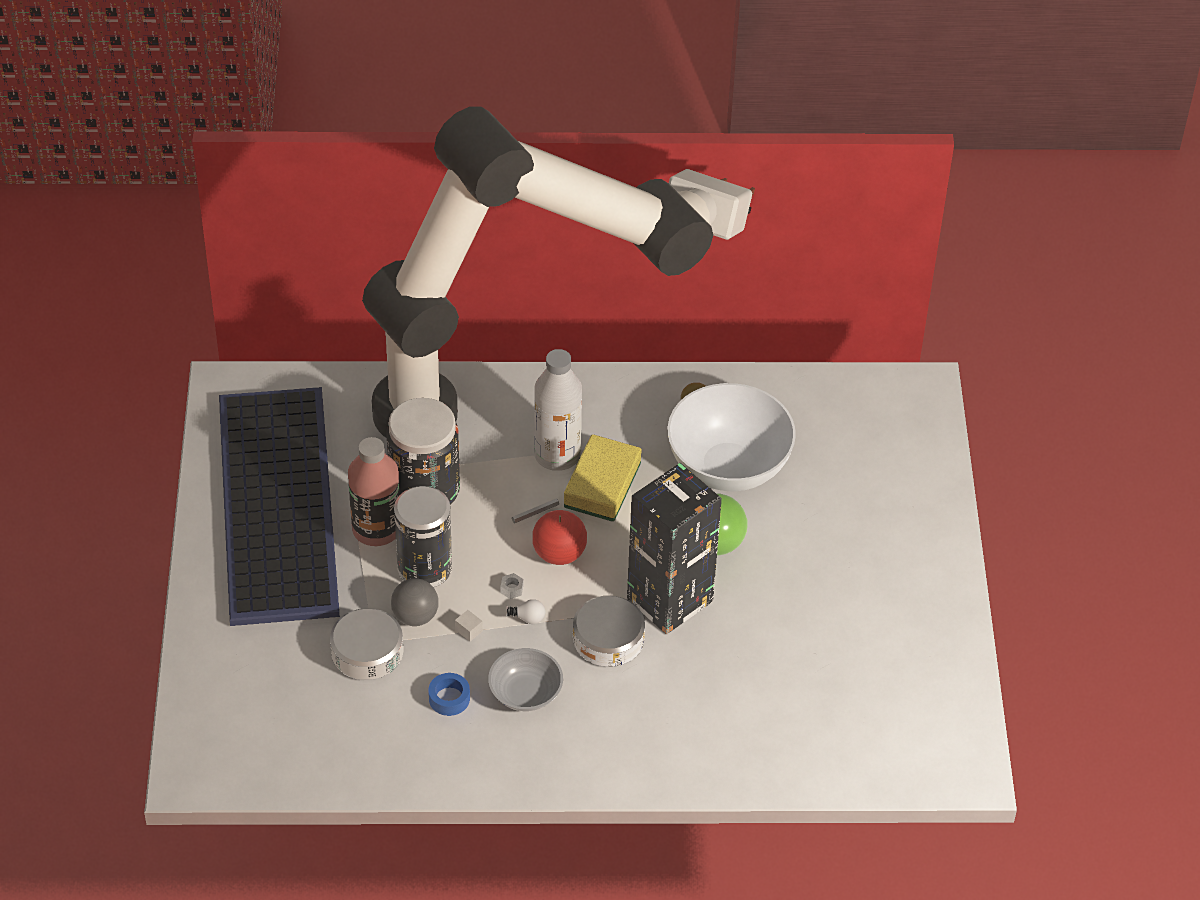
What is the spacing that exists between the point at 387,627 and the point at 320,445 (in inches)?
12.34

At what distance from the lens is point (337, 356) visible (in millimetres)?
4064

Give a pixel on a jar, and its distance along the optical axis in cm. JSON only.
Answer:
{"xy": [425, 446], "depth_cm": 338.2}

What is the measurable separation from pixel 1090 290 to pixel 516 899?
1.54 m

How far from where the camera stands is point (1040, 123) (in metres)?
5.00

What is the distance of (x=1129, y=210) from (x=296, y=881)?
193.9 centimetres

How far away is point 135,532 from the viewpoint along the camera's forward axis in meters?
4.46

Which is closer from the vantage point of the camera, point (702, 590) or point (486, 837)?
point (702, 590)

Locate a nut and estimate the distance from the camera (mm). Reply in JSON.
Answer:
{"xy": [514, 581], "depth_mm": 3407}

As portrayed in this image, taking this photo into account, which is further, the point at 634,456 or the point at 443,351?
the point at 443,351

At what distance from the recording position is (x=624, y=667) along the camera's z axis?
131.40 inches

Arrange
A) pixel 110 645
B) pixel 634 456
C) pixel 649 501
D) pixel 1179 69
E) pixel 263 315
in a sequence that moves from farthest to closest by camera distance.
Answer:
pixel 1179 69 > pixel 110 645 > pixel 263 315 > pixel 634 456 > pixel 649 501

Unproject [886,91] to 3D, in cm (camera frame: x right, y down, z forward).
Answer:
(49.9, -62.5, 493.9)

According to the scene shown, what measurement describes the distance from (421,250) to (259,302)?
26.25 inches

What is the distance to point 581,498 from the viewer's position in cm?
346.4

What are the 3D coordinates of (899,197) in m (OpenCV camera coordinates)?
(0.406, -0.342, 3.837)

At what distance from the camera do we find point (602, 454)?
3.51 m

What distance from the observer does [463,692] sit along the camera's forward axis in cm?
328.7

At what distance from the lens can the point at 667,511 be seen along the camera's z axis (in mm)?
3235
